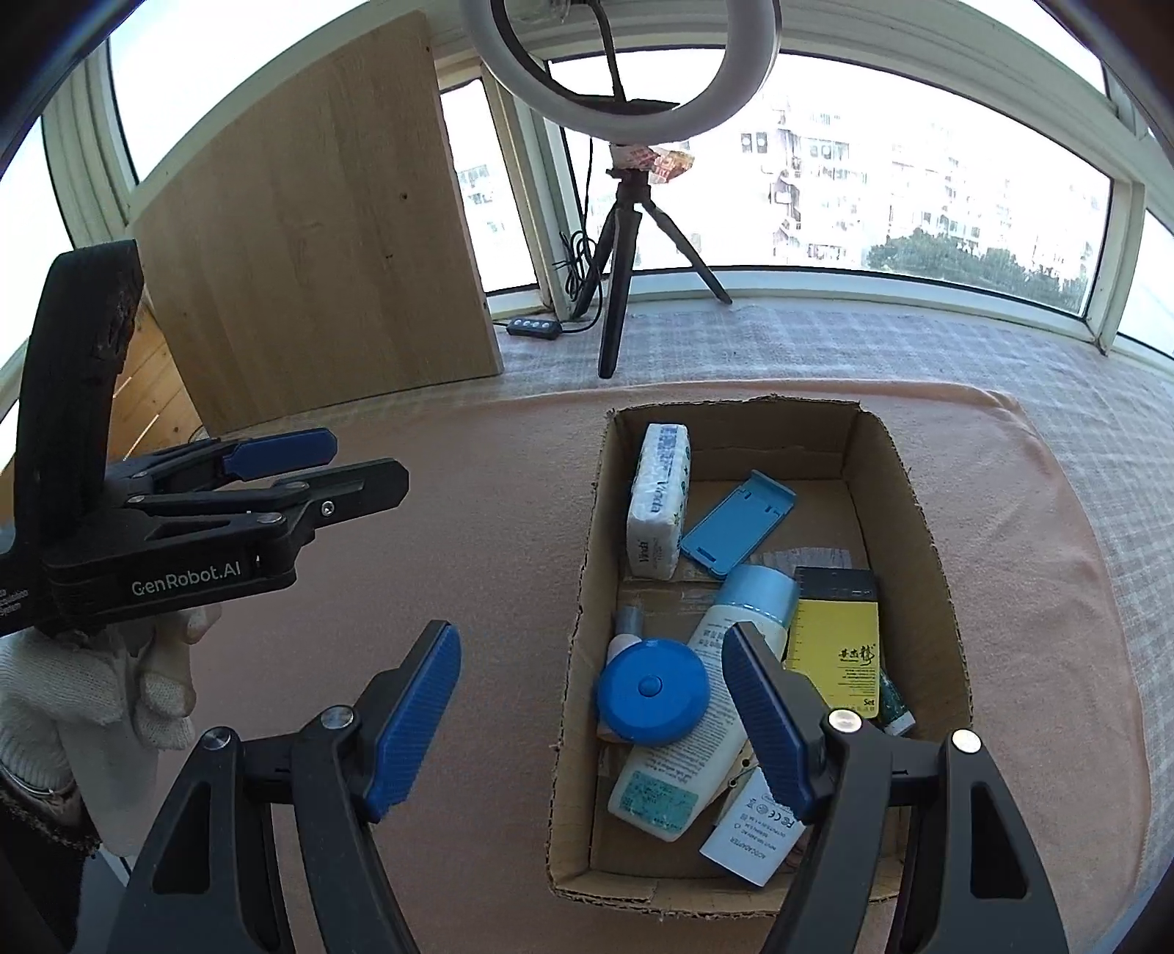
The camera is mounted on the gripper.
- In standard pixel coordinates, does the yellow card near x=837, y=649 have a larger x-coordinate than the Vinda tissue pack?
- Yes.
- Suppose you list the objects from nearest to farthest relative to the camera. Is the Vinda tissue pack listed earlier than the white power adapter?
- No.
- If the yellow card near x=837, y=649 is dragged toward the Vinda tissue pack, which side of the yellow card near x=837, y=649 trails, right or left?
- Right.
